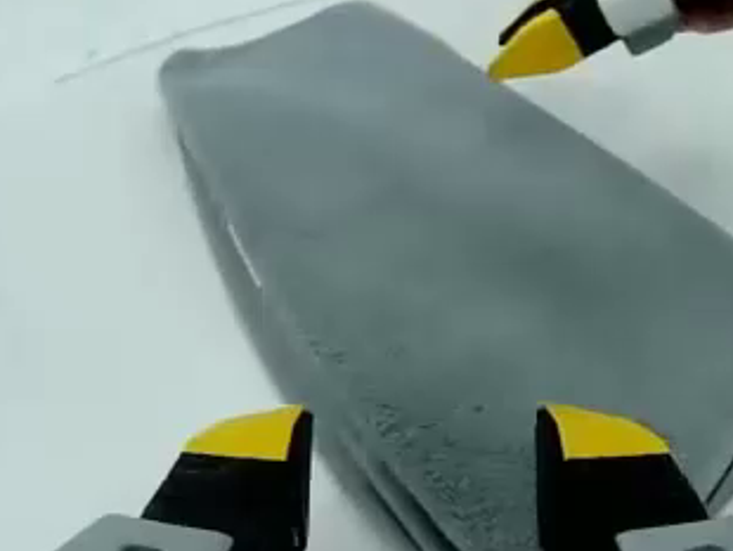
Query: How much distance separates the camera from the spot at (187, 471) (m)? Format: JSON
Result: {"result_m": 0.086}
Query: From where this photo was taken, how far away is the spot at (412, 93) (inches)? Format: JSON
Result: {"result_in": 11.2}
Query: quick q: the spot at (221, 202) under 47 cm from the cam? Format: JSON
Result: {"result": true}
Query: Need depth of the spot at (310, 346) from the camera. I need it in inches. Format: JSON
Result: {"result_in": 7.1}
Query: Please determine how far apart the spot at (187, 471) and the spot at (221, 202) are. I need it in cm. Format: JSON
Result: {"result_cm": 16.7}
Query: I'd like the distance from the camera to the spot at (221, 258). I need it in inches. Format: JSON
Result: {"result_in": 8.4}
